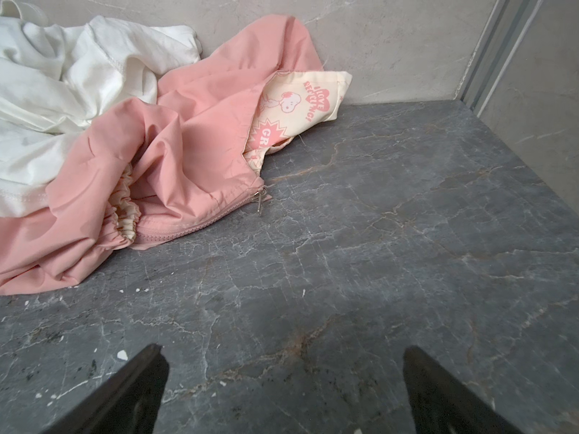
The large salmon-pink fabric garment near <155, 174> is to the right of the end effector, true? True or false?
Answer: false
The white cloth near <39, 76>: lateral and vertical shift needed to align the TCP?
Answer: 211mm to the left and 95mm up in the gripper frame.
Please tell me how far I should go up or down in the tool frame to center on the large salmon-pink fabric garment.
Answer: Nudge it 24mm up.
Would a 70mm advance of the TCP along its approach vector fall short of the white cloth near <39, 76>? True or false?
Answer: true
